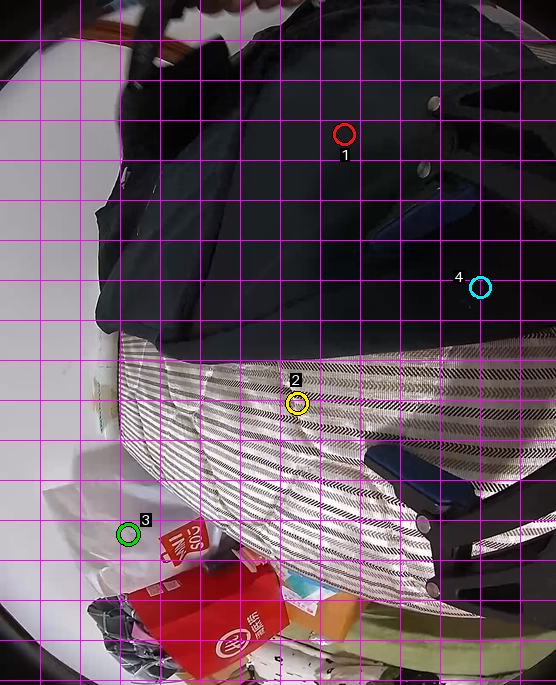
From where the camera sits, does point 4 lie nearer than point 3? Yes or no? Yes
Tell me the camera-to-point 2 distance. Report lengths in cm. Approximately 13.8 cm
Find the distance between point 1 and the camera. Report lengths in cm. Approximately 12.3 cm
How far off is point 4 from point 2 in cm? Approximately 10.4 cm
